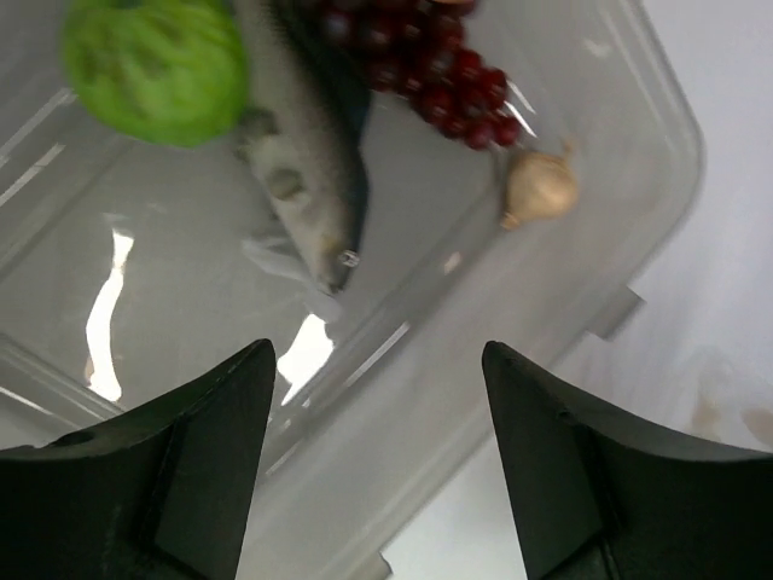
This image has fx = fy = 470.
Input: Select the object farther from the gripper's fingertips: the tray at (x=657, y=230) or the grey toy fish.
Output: tray
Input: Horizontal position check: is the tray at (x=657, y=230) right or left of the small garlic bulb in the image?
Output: right
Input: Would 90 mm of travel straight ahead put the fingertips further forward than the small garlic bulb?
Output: no
